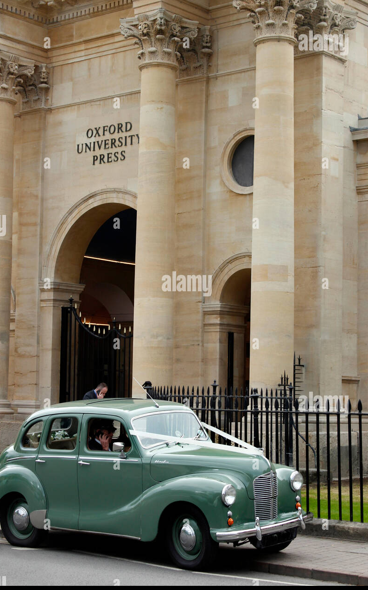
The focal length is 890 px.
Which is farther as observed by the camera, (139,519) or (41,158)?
(41,158)

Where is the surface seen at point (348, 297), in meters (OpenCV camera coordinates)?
(3.65, 0.05, 19.88)

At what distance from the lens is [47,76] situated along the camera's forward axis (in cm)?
2465

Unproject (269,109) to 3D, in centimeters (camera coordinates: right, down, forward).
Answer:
(168, -367, 1770)

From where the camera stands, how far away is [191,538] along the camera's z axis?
9695mm

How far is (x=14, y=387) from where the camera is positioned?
24.4m

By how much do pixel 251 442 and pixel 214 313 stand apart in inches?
301

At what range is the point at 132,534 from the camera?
33.2 ft

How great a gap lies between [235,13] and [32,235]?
27.0 ft

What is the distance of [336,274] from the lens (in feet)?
62.6

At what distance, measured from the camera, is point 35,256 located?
2457 centimetres

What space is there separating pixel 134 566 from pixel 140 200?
11.3m

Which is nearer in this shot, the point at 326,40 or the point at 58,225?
the point at 326,40

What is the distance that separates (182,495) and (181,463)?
1.57 feet

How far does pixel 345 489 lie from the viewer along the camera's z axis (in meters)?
15.8

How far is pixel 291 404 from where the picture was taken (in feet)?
44.1

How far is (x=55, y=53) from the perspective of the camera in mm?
24607

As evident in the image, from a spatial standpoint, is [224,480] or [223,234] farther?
[223,234]

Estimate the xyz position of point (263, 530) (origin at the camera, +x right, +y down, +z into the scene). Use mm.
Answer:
(877, 2585, 9780)

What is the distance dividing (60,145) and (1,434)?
26.0 ft

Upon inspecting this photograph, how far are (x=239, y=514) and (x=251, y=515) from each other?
8.4 inches
